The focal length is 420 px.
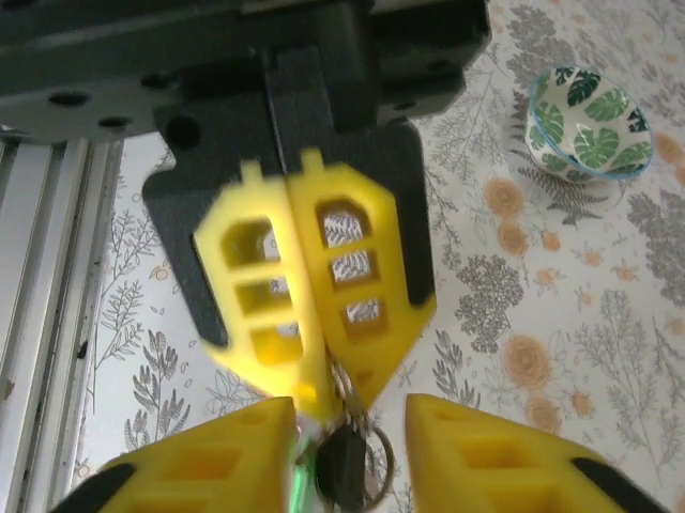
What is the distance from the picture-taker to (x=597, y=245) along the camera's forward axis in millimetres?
386

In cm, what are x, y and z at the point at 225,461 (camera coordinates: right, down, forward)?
(-2.1, 3.5, 7.1)

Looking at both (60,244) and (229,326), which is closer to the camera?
(229,326)

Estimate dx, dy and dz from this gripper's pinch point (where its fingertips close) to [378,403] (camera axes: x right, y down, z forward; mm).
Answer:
(21, 66, 194)

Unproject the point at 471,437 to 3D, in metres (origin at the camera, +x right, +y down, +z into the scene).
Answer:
(0.021, 0.031, 0.070)

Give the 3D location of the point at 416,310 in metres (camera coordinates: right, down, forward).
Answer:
(0.016, 0.012, 0.092)

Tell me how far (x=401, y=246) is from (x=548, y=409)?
0.295 metres

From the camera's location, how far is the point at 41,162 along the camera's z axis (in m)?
0.296

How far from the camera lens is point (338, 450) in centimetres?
9.7

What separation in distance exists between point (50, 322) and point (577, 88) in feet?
1.568

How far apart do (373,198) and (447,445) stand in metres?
0.046

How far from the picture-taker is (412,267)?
0.088 m

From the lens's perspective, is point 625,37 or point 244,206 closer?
point 244,206

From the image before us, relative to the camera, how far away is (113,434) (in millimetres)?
246

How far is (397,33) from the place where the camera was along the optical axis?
0.293ft

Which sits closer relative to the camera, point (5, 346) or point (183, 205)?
point (183, 205)

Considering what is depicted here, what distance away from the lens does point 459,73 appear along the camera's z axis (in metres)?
0.109

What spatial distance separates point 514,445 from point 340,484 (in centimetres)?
4.4

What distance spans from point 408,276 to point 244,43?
54 millimetres

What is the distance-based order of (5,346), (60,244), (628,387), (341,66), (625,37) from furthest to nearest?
(625,37) → (628,387) → (60,244) → (5,346) → (341,66)

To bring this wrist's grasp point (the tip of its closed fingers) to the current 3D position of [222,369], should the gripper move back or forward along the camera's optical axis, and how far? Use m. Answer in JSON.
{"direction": "forward", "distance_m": 0.179}

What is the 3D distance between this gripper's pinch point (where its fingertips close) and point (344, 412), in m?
0.005

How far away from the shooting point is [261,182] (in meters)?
0.078

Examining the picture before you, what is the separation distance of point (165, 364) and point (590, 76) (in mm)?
439

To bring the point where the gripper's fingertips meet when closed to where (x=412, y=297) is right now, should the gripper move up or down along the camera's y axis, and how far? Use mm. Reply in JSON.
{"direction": "up", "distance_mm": 27}

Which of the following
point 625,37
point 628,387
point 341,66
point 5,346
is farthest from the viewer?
point 625,37

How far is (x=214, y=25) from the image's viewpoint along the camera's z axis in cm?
7.1
